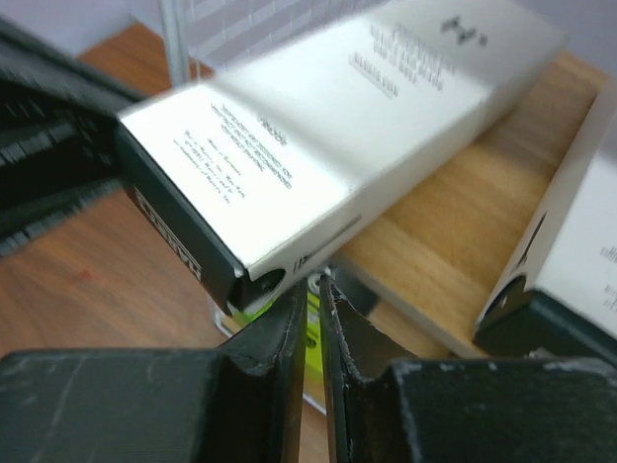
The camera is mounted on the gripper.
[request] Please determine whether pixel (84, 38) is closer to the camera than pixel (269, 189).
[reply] no
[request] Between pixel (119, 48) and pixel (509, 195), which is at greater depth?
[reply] pixel (119, 48)
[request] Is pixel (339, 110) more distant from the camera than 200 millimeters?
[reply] no
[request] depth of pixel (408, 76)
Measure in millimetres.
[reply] 126 millimeters
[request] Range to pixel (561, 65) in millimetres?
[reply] 206 millimeters
